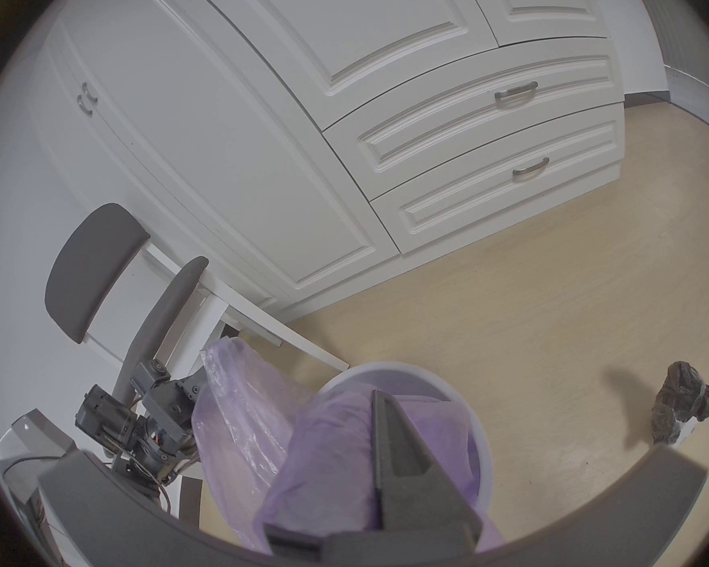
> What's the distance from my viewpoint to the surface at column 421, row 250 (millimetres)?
Maybe 571mm.
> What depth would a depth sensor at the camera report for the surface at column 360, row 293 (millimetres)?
The depth is 703mm.
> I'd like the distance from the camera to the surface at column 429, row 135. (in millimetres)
I'd estimate 354mm.
